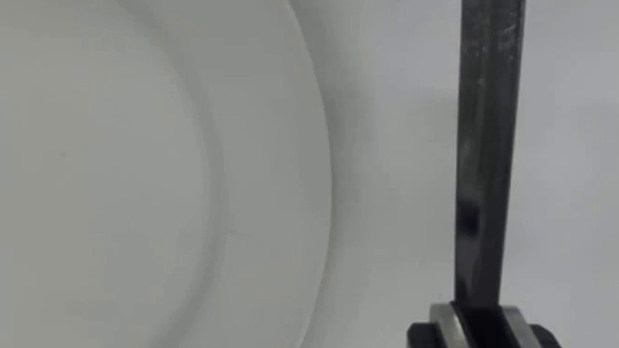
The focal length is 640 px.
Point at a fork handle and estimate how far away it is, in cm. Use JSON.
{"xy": [488, 101], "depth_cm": 15.5}
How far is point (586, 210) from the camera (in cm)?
21.5
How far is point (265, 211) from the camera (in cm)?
21.4
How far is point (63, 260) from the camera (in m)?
0.24
